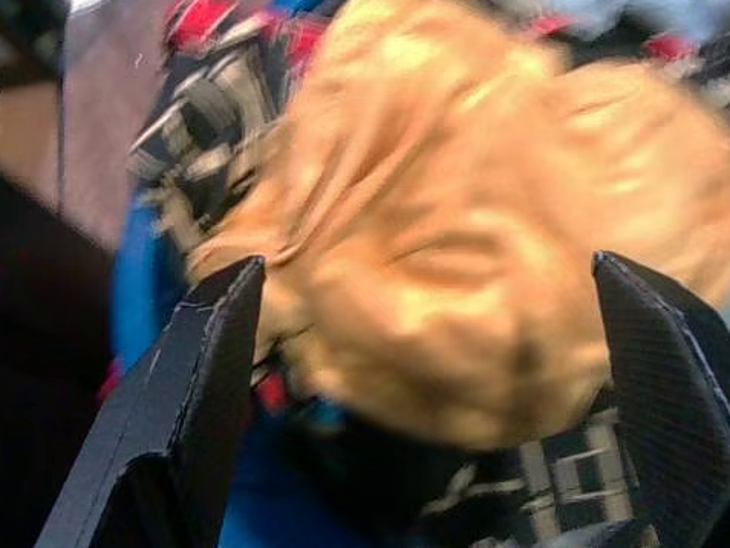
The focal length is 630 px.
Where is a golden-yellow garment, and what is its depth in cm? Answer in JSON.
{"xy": [449, 173], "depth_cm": 18.0}
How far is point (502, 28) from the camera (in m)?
0.191
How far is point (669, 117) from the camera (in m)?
0.176
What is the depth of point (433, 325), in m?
0.183
